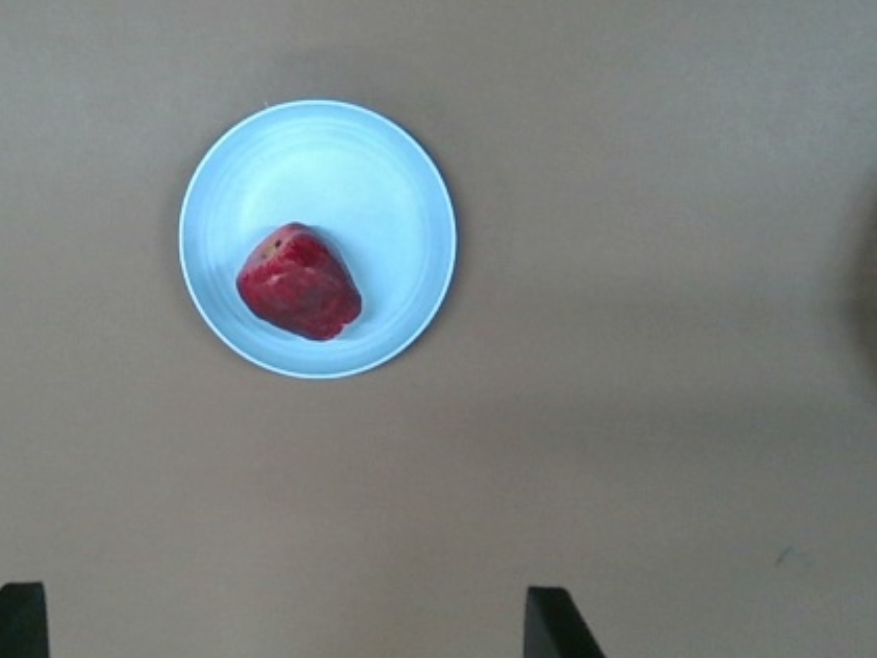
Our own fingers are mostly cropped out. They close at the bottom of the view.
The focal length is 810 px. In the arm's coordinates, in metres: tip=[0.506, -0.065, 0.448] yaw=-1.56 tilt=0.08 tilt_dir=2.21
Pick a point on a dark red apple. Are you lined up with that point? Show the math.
Dark red apple: at (295, 283)
Spot straight below the gripper: (361, 332)
Error right in the picture ≈ -0.042 m
Error up in the picture ≈ 0.041 m
Picture right, in the arm's axes = (cos(yaw), sin(yaw)) = (cos(-1.56), sin(-1.56)) = (0.011, -1.000)
Picture up, in the arm's axes = (-sin(yaw), cos(yaw)) = (1.000, 0.011)
Move = error right × picture right + error up × picture up = -0.042 × (0.011, -1.000) + 0.041 × (1.000, 0.011) = (0.041, 0.042) m
Goal = tip + move = (0.506, -0.065) + (0.041, 0.042) = (0.547, -0.023) m
Distance to move = √(0.041² + 0.042²) = 0.059 m
Lined up (within 0.02 m)? 0.059 ≥ 0.02, so no
